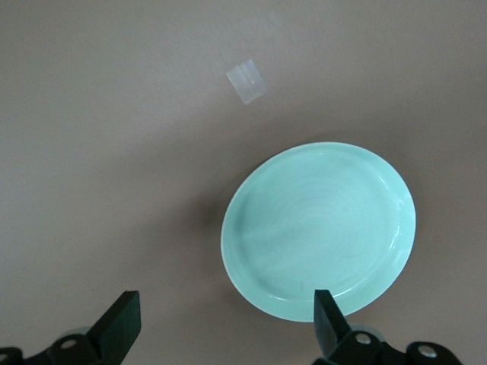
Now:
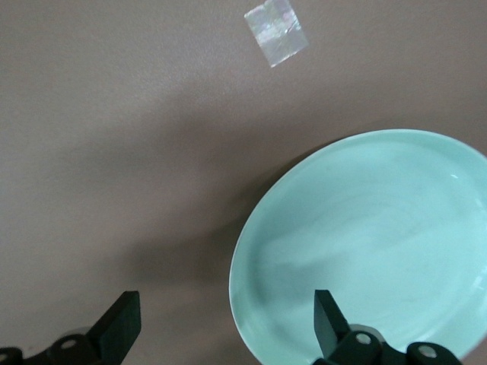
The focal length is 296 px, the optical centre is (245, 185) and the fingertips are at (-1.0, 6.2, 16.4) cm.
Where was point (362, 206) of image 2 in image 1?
[309, 192]
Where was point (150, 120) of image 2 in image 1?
[168, 139]
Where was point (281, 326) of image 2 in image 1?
[262, 279]
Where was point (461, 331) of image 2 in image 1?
[384, 276]
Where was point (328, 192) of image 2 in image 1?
[285, 183]
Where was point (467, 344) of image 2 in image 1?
[387, 285]
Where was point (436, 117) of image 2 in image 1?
[354, 132]
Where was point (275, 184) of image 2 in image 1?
[247, 178]
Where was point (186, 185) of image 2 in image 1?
[192, 179]
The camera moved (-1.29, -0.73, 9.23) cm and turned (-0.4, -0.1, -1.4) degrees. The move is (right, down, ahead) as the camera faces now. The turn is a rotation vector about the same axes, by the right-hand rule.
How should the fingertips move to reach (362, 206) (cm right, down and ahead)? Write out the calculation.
In image 1: (309, 192)
Lens distortion: small
Without the rotation = (309, 192) rotated by (0.4, 0.1, 1.4) degrees = (309, 192)
Parallax in x = 309 − 362 = -53 px
Pixels from centre = 309 − 245 = 64 px
Depth = (focal length × move right − pixels from centre × move ahead) ÷ parallax = (296 × (-1.29) − 64 × 9.23) ÷ (-53) = (-381.84 − 590.72) ÷ (-53) = -972.56 ÷ (-53) = 18.4 cm
Right of the camera = (x − centre x) × depth ÷ focal length = (362 − 245) × 18.4 ÷ 296 = 7.3 cm
Down from the camera = (y − centre y) × depth ÷ focal length = (206 − 185) × 18.4 ÷ 296 = 1.3 cm
Offset = (right, down, depth) − fingertips = (7.3, 1.3, 18.4) − (-1.0, 6.2, 16.4) = (8.3, -4.9, 2.0) cm
Between the fingers? no
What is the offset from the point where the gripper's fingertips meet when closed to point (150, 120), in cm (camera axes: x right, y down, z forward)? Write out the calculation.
In image 1: (168, 139)
Lens distortion: small
Without the rotation = (168, 139) rotated by (0.4, 0.1, 1.4) degrees = (170, 135)
Parallax in x = 170 − 150 = 20 px
Pixels from centre = 170 − 245 = -75 px
Depth = (focal length × move right − pixels from centre × move ahead) ÷ parallax = (296 × (-1.29) − (-75) × 9.23) ÷ 20 = (-381.84 − (-692.25)) ÷ 20 = 310.41 ÷ 20 = 15.5 cm
Right of the camera = (x − centre x) × depth ÷ focal length = (150 − 245) × 15.5 ÷ 296 = -5.0 cm
Down from the camera = (y − centre y) × depth ÷ focal length = (120 − 185) × 15.5 ÷ 296 = -3.4 cm
Offset = (right, down, depth) − fingertips = (-5.0, -3.4, 15.5) − (-1.0, 6.2, 16.4) = (-4.0, -9.6, -0.9) cm
Between the fingers? no
